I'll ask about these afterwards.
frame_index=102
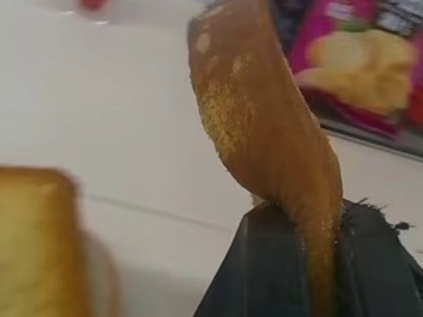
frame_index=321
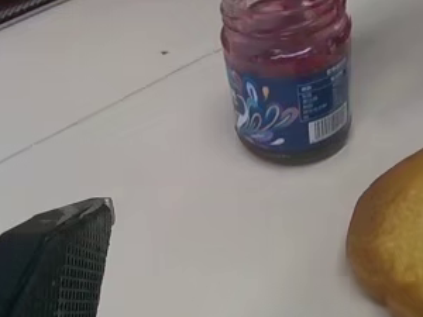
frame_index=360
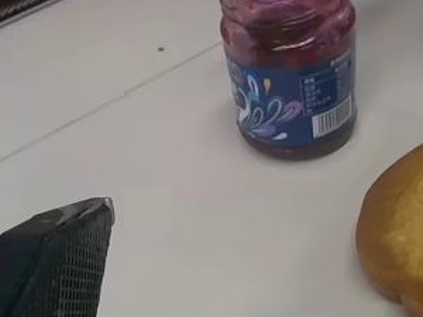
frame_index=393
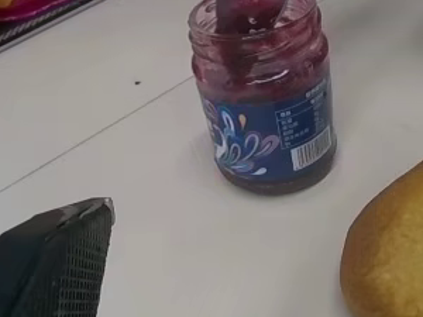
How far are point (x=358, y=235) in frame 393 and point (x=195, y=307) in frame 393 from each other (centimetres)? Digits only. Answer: 6.8
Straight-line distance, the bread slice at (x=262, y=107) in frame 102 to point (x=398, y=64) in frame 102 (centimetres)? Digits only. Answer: 40.7
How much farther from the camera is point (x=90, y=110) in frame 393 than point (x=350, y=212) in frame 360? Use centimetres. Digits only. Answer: 11.4
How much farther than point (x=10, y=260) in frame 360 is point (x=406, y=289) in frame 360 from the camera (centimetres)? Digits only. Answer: 10.3
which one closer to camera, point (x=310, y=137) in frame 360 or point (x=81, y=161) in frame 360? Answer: point (x=310, y=137) in frame 360
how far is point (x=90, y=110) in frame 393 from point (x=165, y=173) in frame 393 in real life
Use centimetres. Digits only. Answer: 8.7
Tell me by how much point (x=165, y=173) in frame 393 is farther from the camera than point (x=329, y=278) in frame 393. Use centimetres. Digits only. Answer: 7.0
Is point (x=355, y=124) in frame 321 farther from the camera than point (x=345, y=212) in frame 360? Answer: Yes.
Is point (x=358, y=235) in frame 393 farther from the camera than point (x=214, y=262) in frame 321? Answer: No.
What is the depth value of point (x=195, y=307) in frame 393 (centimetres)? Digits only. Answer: 21.7
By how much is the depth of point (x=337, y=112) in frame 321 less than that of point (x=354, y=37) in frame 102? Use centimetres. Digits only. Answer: 19.1
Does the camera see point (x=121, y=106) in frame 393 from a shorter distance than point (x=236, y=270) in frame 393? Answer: No.
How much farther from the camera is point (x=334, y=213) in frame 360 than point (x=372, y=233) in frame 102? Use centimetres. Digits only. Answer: 15.5
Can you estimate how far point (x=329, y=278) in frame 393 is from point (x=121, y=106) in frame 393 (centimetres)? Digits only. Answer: 17.9
